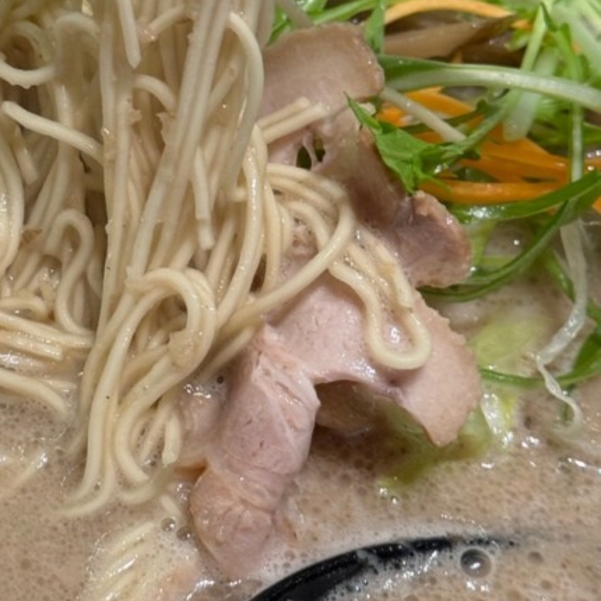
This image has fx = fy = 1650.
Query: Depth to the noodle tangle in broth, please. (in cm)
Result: 26 cm
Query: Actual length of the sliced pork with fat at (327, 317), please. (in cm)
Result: 8 cm
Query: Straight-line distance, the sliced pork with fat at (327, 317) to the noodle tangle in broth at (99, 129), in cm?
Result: 5 cm
